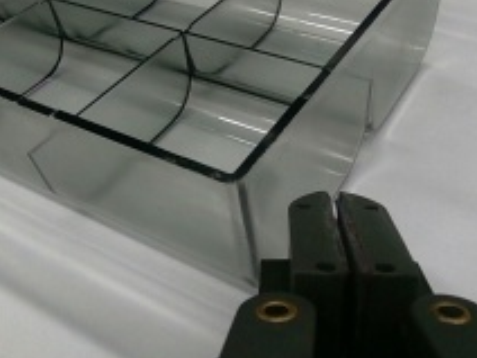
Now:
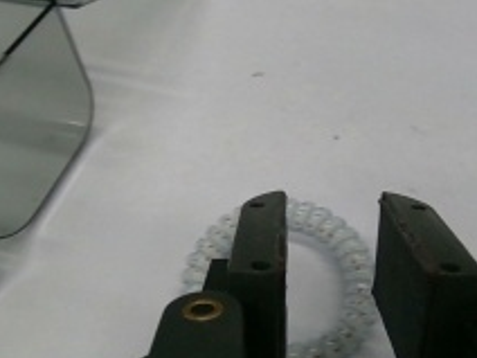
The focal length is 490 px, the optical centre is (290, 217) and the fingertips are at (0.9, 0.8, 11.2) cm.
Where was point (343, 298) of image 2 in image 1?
out of view
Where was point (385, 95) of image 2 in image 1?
out of view
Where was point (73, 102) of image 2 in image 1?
[421, 31]
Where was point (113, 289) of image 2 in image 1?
[473, 192]
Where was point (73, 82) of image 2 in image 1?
[432, 9]
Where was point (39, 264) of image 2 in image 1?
[392, 162]
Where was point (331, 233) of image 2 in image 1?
out of view
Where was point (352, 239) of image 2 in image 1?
out of view
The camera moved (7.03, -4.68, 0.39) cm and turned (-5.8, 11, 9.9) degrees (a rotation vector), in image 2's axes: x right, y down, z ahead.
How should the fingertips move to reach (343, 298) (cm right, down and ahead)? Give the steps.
Same point in image 1: out of view, so can't triangulate
Depth ≈ 13.3 cm
Right of the camera = (x − centre x) × depth ÷ focal length = (343 − 290) × 13.3 ÷ 490 = 1.4 cm
Down from the camera = (y − centre y) × depth ÷ focal length = (298 − 217) × 13.3 ÷ 490 = 2.2 cm
From the fingertips = (right, down, depth) − fingertips = (1.4, 2.2, 13.3) − (0.9, 0.8, 11.2) = (0.5, 1.4, 2.1) cm
Would the fingertips close on that exact spot? no
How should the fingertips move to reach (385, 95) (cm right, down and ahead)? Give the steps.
Same point in image 1: out of view, so can't triangulate
Depth ≈ 17.9 cm
Right of the camera = (x − centre x) × depth ÷ focal length = (385 − 290) × 17.9 ÷ 490 = 3.5 cm
Down from the camera = (y − centre y) × depth ÷ focal length = (95 − 217) × 17.9 ÷ 490 = -4.5 cm
From the fingertips = (right, down, depth) − fingertips = (3.5, -4.5, 17.9) − (0.9, 0.8, 11.2) = (2.6, -5.3, 6.7) cm
Would the fingertips close on that exact spot? no
